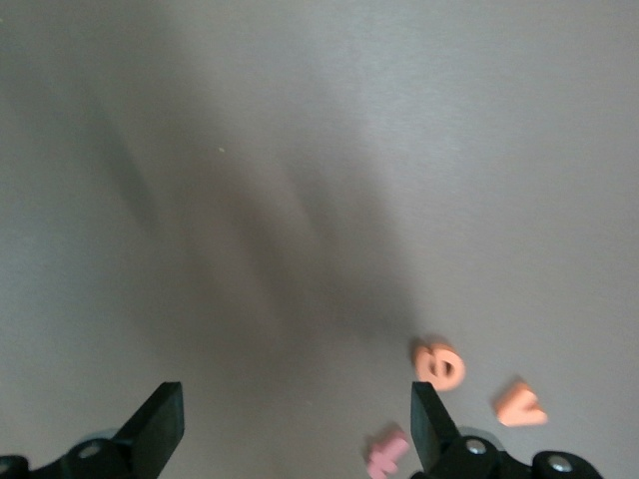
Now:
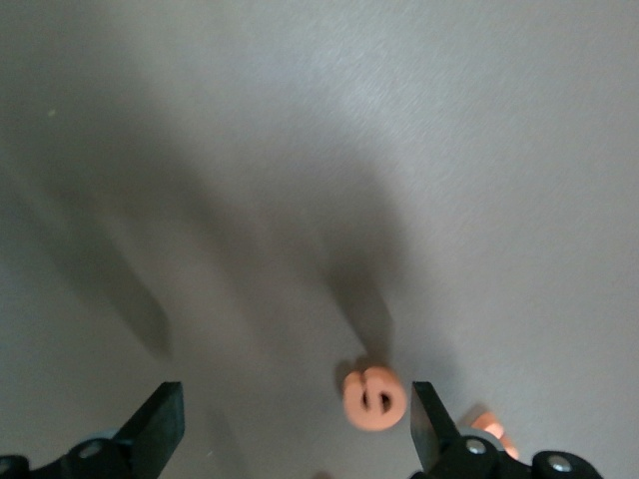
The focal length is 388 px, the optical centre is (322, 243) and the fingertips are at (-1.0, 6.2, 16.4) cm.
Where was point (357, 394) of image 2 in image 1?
[426, 361]
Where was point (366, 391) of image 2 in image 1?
[433, 360]
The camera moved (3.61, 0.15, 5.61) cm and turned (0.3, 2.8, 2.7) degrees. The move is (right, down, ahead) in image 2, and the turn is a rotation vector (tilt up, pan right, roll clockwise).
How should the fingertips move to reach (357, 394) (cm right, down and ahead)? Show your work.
Same point in image 1: (426, 361)
Lens distortion: small
With the camera's turn undone = (426, 361) rotated by (-0.3, -2.8, -2.7) degrees = (411, 357)
Parallax in x = 411 - 357 = 54 px
Pixels from centre = 411 - 322 = 89 px
Depth = (focal length * move right - pixels from centre * move ahead) / parallax = (388 * 3.61 - 89 * 5.61) / 54 = (1400.68 - 499.29) / 54 = 901.39 / 54 = 16.7 cm
Right of the camera = (x - centre x) * depth / focal length = (357 - 322) * 16.7 / 388 = 1.5 cm
Down from the camera = (y - centre y) * depth / focal length = (394 - 243) * 16.7 / 388 = 6.5 cm
From the fingertips = (right, down, depth) - fingertips = (1.5, 6.5, 16.7) - (-1.0, 6.2, 16.4) = (2.5, 0.3, 0.3) cm
If I closed now, would that point be between the fingertips? maybe
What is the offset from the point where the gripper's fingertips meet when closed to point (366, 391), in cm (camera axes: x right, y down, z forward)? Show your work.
Same point in image 1: (433, 360)
Lens distortion: small
With the camera's turn undone = (433, 360) rotated by (-0.3, -2.8, -2.7) degrees = (418, 356)
Parallax in x = 418 - 366 = 52 px
Pixels from centre = 418 - 322 = 96 px
Depth = (focal length * move right - pixels from centre * move ahead) / parallax = (388 * 3.61 - 96 * 5.61) / 52 = (1400.68 - 538.56) / 52 = 862.12 / 52 = 16.6 cm
Right of the camera = (x - centre x) * depth / focal length = (366 - 322) * 16.6 / 388 = 1.9 cm
Down from the camera = (y - centre y) * depth / focal length = (391 - 243) * 16.6 / 388 = 6.3 cm
From the fingertips = (right, down, depth) - fingertips = (1.9, 6.3, 16.6) - (-1.0, 6.2, 16.4) = (2.9, 0.1, 0.2) cm
If I closed now, would that point be between the fingertips? maybe
